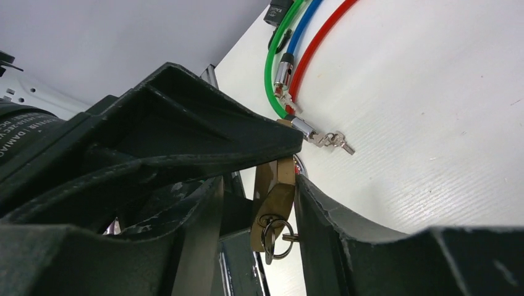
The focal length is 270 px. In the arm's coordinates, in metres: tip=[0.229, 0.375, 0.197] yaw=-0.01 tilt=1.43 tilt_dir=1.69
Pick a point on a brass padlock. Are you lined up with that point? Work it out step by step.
Brass padlock: at (274, 197)
Going straight down, the gripper lands at: (257, 178)
Gap right in the picture ≈ 0.013 m
Gap up in the picture ≈ -0.014 m
Picture right, in the arm's axes = (cos(yaw), sin(yaw)) = (cos(-0.01), sin(-0.01)) = (1.000, -0.010)
Picture up, in the arm's axes = (-sin(yaw), cos(yaw)) = (0.010, 1.000)
Move = gap right · picture right + gap up · picture up = 0.013 · (1.000, -0.010) + (-0.014) · (0.010, 1.000) = (0.013, -0.014) m
Target = tip + move = (0.229, 0.375) + (0.013, -0.014) = (0.242, 0.361) m
Distance to move = √(0.013² + (-0.014)²) = 0.019 m
Lined up (within 0.02 m)? 0.019 < 0.02, so yes
